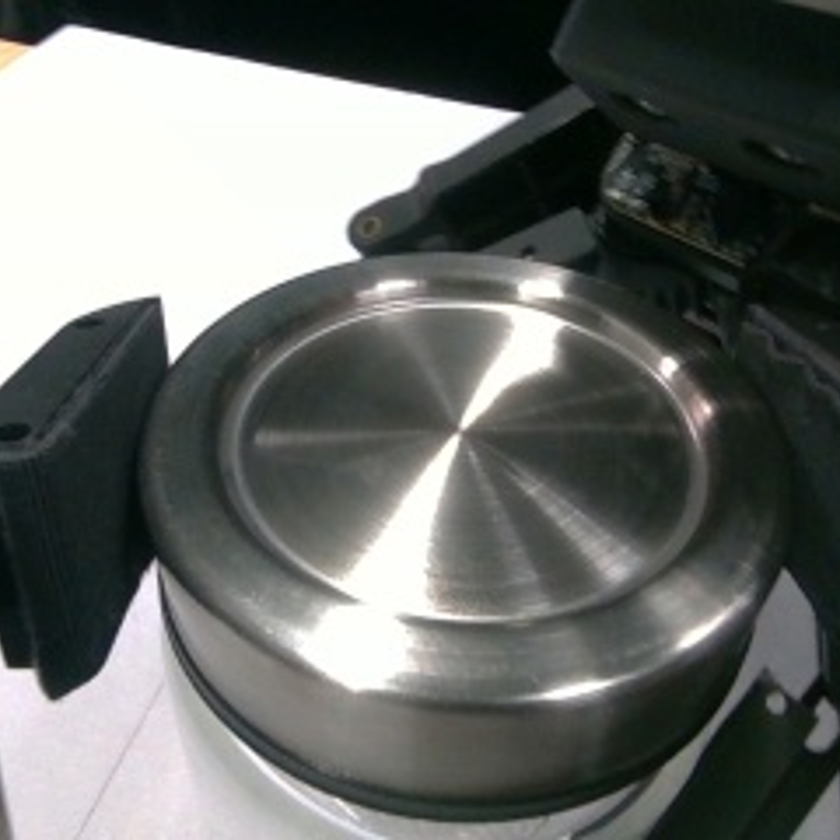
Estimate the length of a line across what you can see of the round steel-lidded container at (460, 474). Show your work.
Real span ≈ 6.7 cm
Edge pixels: (155, 537), (782, 537)
Apparent span = 782 - 155 = 627 px
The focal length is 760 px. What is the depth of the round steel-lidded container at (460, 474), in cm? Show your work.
Distance from the camera = focal length * real span / apparent span = 760 * 6.7 / 627 = 8.1 cm
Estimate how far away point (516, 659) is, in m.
0.07
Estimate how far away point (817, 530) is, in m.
0.09
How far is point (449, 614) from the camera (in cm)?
7.4
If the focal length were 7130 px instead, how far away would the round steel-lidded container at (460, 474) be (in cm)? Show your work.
Distance from the camera = focal length * real span / apparent span = 7130 * 6.7 / 627 = 76.2 cm
